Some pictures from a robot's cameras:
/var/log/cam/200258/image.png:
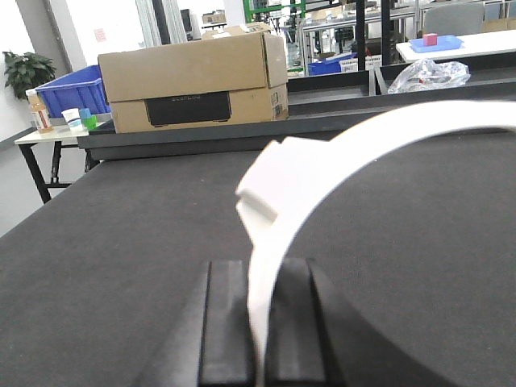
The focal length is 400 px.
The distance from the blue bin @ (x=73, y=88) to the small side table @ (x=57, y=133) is 0.20 m.
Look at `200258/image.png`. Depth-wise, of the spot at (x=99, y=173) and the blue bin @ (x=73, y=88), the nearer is the spot at (x=99, y=173).
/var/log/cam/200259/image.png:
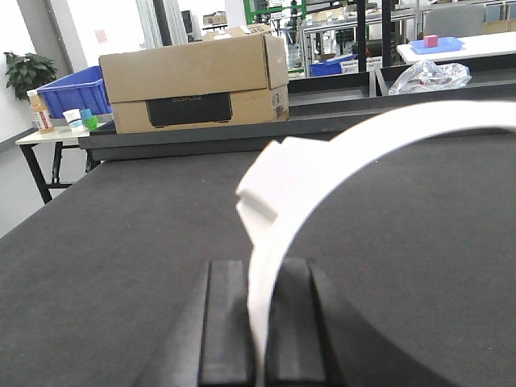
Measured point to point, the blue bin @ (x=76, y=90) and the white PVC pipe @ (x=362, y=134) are 1.85 m apart.
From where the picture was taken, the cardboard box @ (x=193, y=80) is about 1.02 m away.
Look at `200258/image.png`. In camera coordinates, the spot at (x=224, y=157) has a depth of 1.04 m.
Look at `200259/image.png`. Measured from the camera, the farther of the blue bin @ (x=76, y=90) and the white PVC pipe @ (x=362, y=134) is the blue bin.
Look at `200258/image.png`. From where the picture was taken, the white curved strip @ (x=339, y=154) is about 0.09 m away.
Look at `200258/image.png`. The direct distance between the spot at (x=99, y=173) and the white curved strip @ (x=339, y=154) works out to 1.09 m.
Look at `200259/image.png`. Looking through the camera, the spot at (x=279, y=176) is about 0.10 m away.
